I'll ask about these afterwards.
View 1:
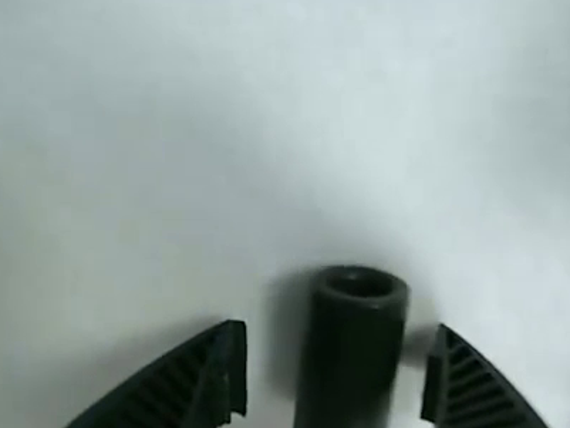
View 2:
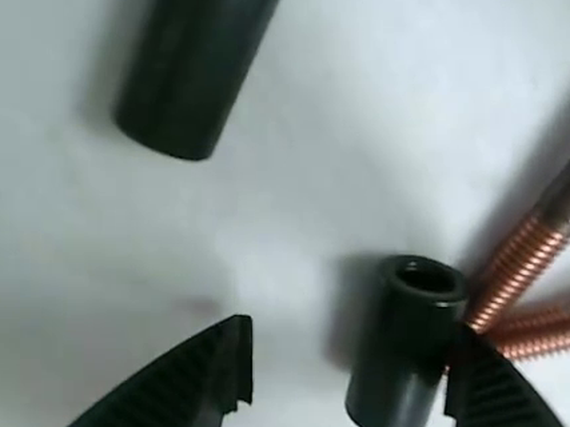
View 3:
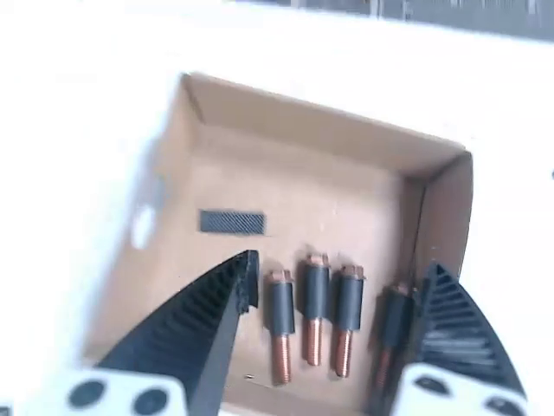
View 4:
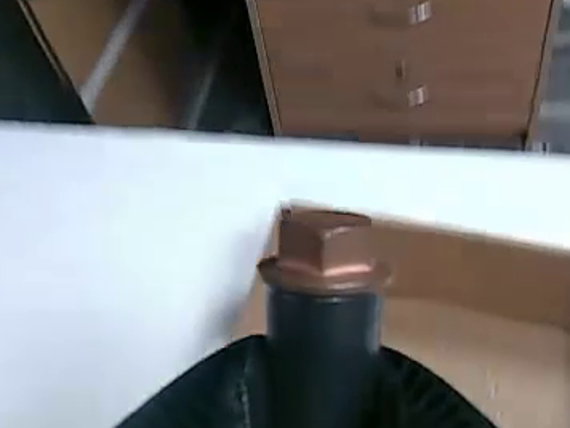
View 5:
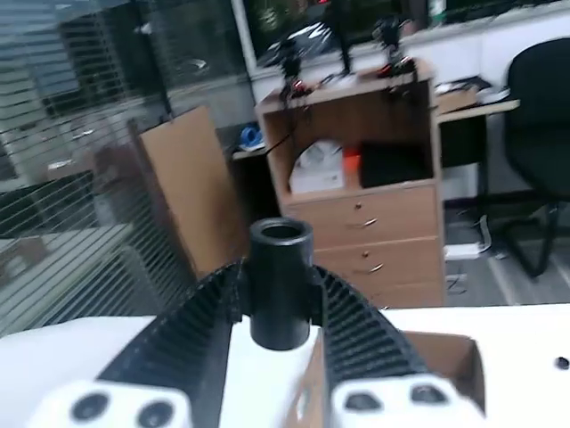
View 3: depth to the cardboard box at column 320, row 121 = 10.5 inches
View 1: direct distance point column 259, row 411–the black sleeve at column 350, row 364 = 1.2 inches
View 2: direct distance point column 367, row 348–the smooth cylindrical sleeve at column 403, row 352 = 0.3 inches
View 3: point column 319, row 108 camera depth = 9.9 inches
